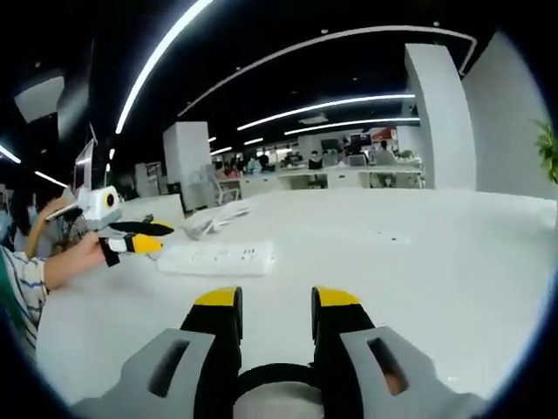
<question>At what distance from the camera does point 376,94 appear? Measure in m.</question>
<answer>3.303 metres or so.</answer>
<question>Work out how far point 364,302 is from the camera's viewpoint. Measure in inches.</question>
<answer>Approximately 6.6 inches.</answer>
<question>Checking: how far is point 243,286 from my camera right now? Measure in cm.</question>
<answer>Estimated at 23.3 centimetres.</answer>
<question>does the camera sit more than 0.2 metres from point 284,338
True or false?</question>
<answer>false</answer>
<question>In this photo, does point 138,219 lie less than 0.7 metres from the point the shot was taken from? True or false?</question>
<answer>true</answer>
